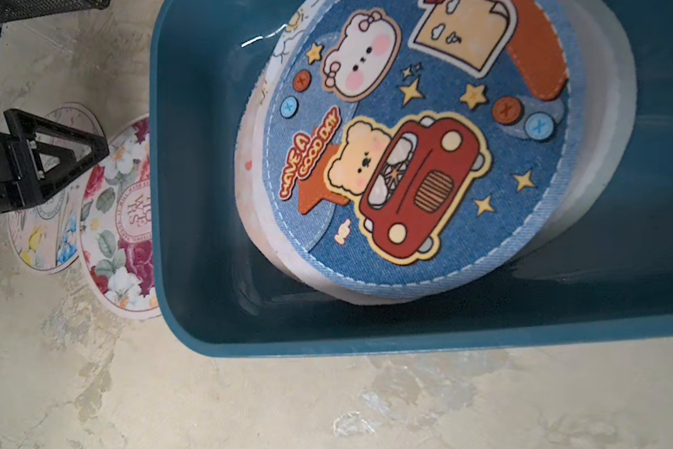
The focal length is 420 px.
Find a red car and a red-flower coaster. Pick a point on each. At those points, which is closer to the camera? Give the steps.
Red car: at (435, 157), depth ≈ 23.1 cm
Red-flower coaster: at (116, 207), depth ≈ 41.6 cm
Compare the depths: 23.1 < 41.6
Answer: red car
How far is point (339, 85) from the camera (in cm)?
26.8
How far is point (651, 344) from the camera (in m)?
0.210
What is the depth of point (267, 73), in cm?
31.1
